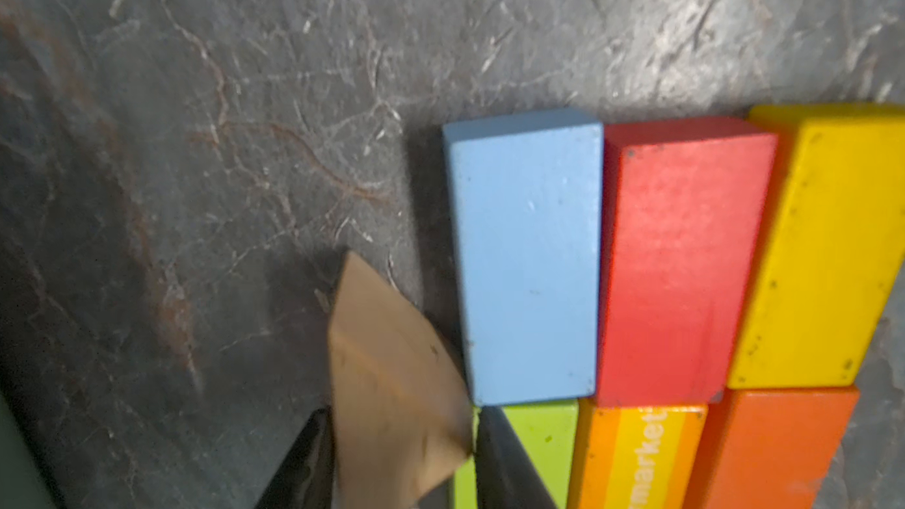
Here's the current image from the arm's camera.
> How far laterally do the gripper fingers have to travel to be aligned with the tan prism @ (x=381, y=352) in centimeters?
0.5cm left
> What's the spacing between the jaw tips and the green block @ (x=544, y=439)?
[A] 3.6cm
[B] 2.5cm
A
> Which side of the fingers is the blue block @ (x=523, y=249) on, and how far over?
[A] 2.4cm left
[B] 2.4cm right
B
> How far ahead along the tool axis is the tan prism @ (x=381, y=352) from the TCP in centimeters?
0.5cm
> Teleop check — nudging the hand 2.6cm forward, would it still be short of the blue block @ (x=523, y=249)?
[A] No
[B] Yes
A
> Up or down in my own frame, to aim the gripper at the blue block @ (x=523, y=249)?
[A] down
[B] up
B
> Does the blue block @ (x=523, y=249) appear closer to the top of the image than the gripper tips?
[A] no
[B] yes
B
